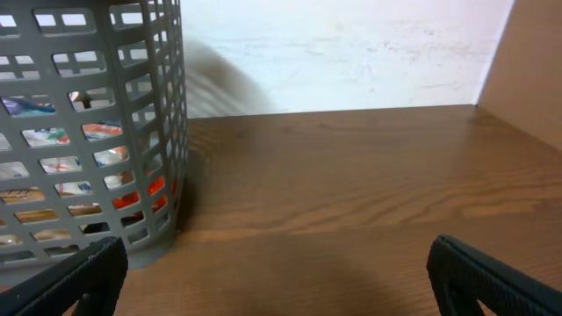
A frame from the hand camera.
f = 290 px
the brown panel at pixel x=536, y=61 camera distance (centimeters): 52.2
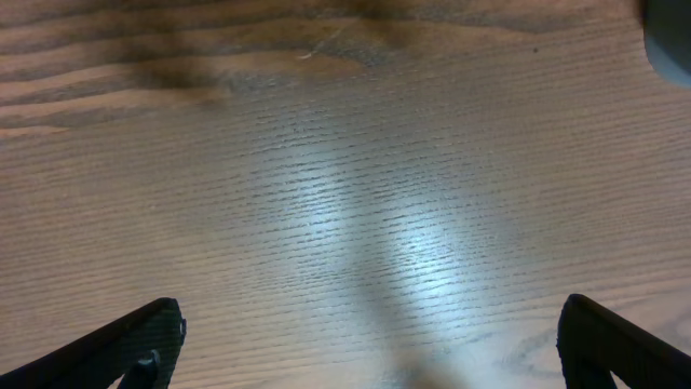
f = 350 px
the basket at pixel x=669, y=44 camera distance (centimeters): 15.1
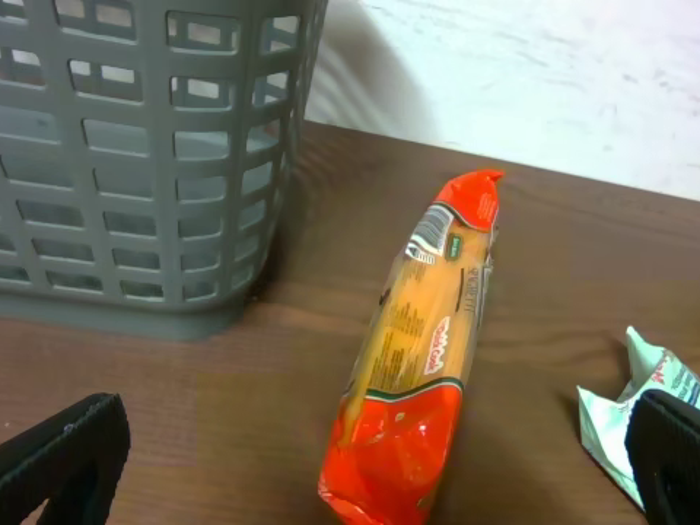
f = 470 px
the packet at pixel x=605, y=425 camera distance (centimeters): 25.6
